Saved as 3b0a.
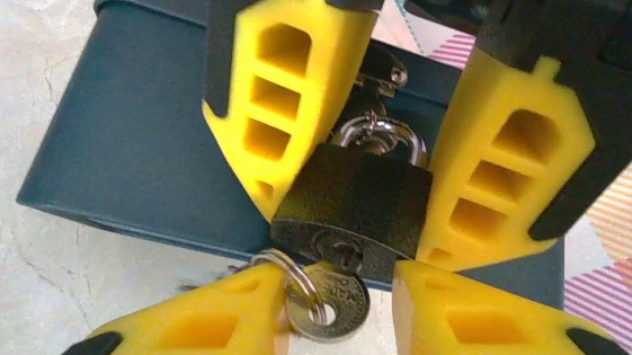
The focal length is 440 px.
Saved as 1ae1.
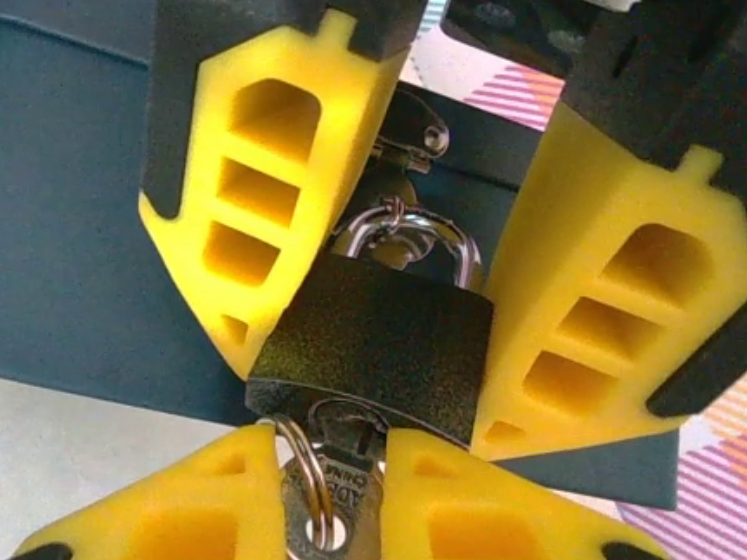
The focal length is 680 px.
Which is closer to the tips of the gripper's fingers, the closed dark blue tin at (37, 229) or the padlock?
the padlock

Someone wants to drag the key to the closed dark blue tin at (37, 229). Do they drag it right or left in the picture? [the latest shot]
left

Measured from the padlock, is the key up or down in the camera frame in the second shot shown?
down

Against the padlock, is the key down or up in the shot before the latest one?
down

